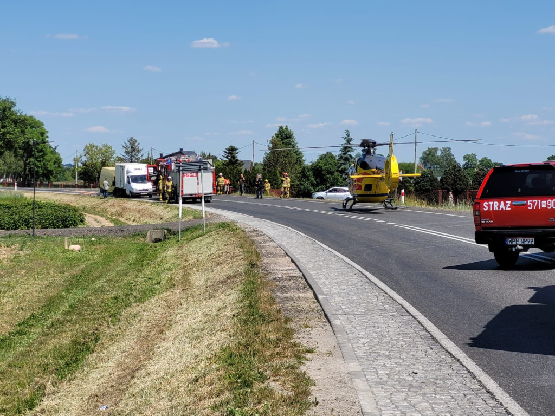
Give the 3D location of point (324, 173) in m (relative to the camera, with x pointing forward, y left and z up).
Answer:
(75.12, -5.51, 4.00)

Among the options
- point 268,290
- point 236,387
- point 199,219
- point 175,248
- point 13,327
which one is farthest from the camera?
point 199,219

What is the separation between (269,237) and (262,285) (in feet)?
29.6

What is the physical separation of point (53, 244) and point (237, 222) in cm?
760

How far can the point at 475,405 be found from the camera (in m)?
5.38

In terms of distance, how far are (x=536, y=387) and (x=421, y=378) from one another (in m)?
1.02

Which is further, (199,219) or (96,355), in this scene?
(199,219)

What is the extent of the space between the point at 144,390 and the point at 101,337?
19.3 feet

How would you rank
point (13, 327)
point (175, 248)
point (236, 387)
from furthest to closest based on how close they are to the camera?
point (175, 248), point (13, 327), point (236, 387)

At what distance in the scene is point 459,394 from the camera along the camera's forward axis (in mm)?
5676

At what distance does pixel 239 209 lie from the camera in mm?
36406

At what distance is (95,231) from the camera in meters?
29.3

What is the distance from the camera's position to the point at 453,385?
5.91m

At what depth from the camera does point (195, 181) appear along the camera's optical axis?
37.0 metres

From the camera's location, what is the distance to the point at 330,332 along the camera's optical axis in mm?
8055

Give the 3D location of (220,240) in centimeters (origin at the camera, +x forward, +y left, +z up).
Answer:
(2125, 186, -108)

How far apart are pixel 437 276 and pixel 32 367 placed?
773 cm

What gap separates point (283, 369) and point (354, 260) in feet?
27.6

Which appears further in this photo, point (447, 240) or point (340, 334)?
point (447, 240)

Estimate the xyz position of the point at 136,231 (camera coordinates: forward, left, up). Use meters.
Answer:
(28.56, 6.24, -1.04)

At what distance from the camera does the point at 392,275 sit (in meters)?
12.5

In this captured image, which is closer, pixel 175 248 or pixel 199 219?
pixel 175 248

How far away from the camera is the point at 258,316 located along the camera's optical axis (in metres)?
9.03
